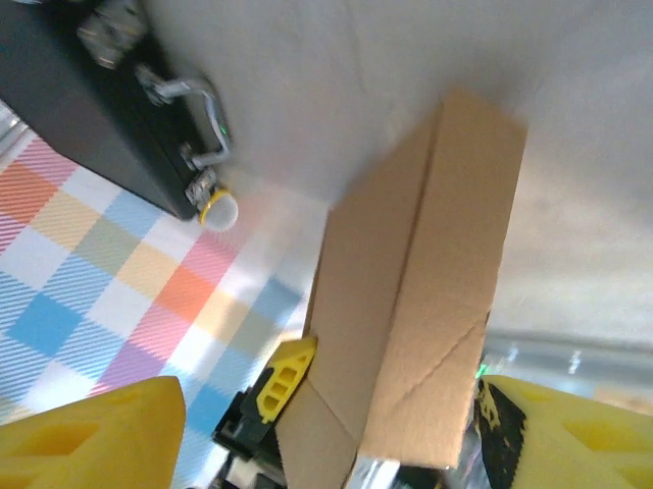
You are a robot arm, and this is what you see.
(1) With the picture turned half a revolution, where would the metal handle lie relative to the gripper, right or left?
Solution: right
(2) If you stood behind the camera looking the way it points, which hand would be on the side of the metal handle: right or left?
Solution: left
